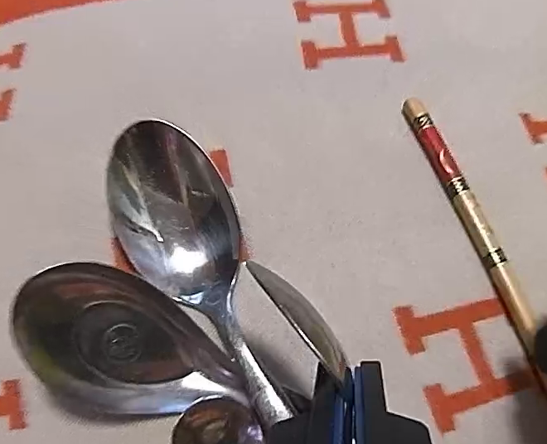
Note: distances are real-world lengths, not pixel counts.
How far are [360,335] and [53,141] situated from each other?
137 millimetres

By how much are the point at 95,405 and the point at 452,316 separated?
118mm

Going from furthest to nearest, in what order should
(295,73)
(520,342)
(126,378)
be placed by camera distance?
1. (295,73)
2. (520,342)
3. (126,378)

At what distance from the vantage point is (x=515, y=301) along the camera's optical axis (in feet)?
0.541

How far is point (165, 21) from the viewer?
21.8cm

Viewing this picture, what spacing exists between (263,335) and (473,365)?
2.80 inches

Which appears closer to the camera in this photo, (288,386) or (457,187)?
(288,386)

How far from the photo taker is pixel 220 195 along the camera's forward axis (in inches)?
6.44

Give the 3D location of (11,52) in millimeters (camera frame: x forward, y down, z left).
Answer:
(209, -79, 125)

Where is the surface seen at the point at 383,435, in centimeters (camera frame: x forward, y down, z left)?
(9.0, 4.1, -2.0)

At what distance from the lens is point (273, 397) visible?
0.144m

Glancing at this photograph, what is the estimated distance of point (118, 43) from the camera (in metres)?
0.212

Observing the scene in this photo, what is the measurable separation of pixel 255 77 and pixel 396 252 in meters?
0.092

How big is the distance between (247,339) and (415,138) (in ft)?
0.338

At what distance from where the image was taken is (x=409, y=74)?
0.212 meters

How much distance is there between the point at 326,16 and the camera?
0.225 metres

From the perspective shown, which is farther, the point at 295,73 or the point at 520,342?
the point at 295,73

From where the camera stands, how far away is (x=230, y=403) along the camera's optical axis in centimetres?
14.2

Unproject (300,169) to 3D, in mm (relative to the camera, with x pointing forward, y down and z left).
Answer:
(188, -19, -10)

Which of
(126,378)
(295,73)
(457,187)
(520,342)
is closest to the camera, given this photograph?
(126,378)

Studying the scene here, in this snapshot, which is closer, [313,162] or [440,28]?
[313,162]

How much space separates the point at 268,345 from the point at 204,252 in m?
0.035

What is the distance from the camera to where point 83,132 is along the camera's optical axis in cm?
19.1
